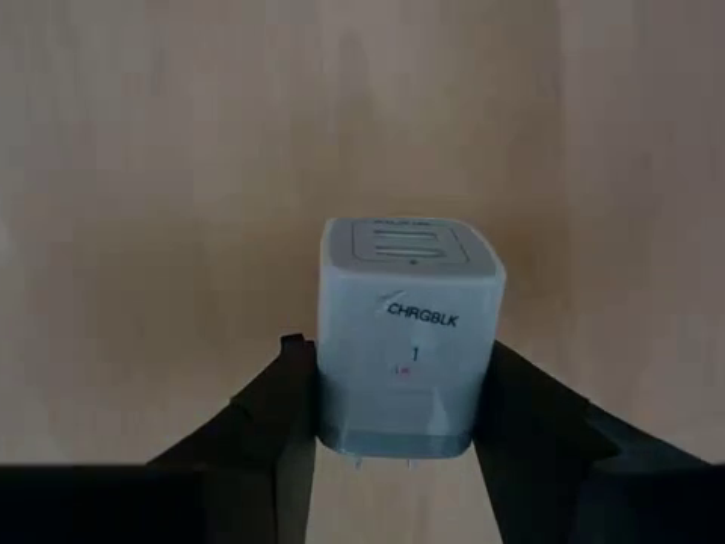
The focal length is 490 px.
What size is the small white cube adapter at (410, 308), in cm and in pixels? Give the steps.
Actual span ≈ 4.6 cm
Edges: (406, 457), (414, 218)
Apparent span = sqrt((414 - 406)^2 + (457 - 218)^2) = 239 px
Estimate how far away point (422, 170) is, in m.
0.127
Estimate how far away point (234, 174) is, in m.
0.126
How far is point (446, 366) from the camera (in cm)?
8.2
